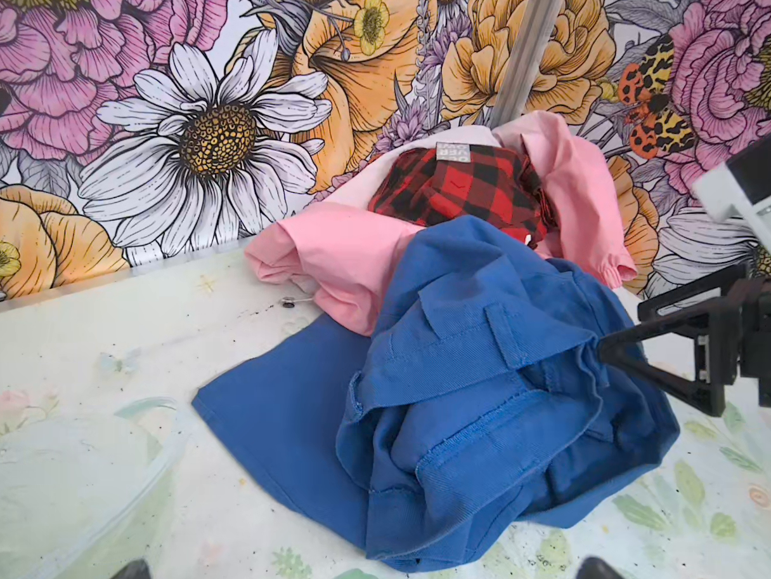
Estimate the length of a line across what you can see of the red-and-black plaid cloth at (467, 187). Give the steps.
Real span ≈ 25.5 cm
Edges: (389, 173), (549, 203)
Apparent span = √((549 − 389)² + (203 − 173)²) = 163 px
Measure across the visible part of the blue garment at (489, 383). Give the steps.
Real span ≈ 36.5 cm
Edges: (307, 515), (613, 295)
Apparent span = √((613 − 307)² + (515 − 295)²) = 377 px
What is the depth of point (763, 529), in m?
0.442
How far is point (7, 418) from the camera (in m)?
0.392
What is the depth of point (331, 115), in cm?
62.0
